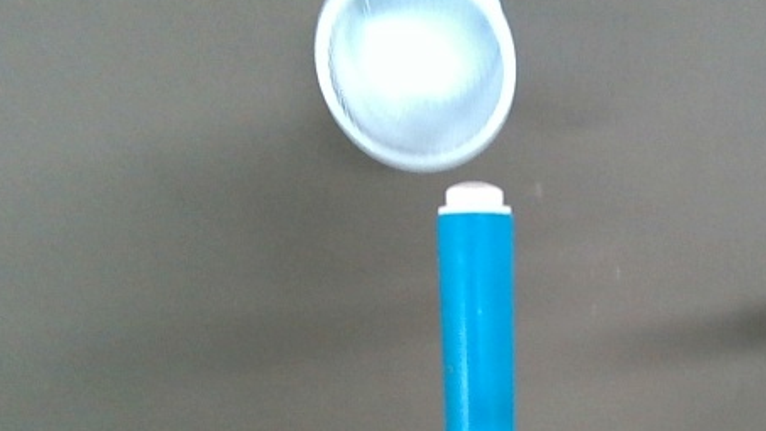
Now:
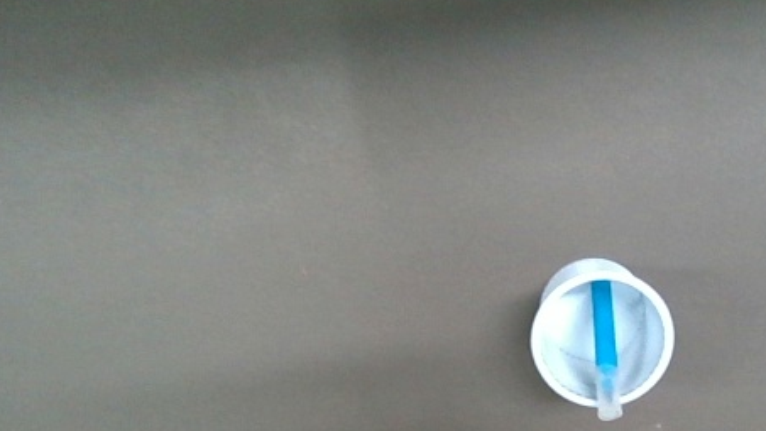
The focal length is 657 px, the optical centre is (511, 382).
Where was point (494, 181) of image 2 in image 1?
out of view
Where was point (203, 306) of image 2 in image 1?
out of view
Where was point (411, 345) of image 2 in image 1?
[199, 99]
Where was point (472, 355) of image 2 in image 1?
[283, 108]
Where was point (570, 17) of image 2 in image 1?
out of view
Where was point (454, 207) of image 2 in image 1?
out of view
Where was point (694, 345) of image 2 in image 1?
[573, 75]
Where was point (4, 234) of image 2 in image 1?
out of view
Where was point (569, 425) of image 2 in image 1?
[424, 194]
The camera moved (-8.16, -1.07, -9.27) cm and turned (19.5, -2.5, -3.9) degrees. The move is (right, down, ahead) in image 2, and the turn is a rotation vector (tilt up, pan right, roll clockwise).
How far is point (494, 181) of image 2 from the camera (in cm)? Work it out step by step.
In image 1: out of view, so can't triangulate
Depth ≈ 48.7 cm
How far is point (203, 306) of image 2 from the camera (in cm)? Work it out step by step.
In image 1: out of view, so can't triangulate
Depth ≈ 52.3 cm
